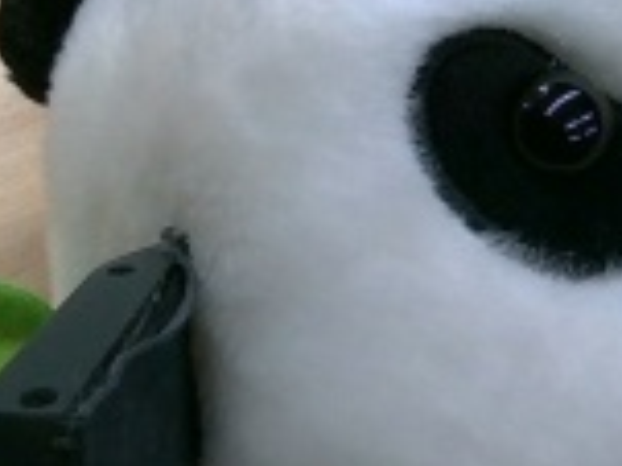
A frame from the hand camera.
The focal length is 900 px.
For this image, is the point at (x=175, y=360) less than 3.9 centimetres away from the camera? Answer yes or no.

No.

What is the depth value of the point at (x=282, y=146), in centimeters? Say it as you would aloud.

Ten centimetres.

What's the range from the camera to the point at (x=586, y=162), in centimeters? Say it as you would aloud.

Eight centimetres.

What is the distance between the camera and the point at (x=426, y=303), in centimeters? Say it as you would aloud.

Nine centimetres.

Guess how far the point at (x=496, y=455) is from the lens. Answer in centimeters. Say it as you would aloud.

Nine centimetres.

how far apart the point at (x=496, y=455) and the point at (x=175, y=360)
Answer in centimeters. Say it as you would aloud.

Three centimetres.

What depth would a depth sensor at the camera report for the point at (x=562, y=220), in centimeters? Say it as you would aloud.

Eight centimetres.

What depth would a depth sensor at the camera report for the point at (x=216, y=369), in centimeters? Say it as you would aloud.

Nine centimetres.

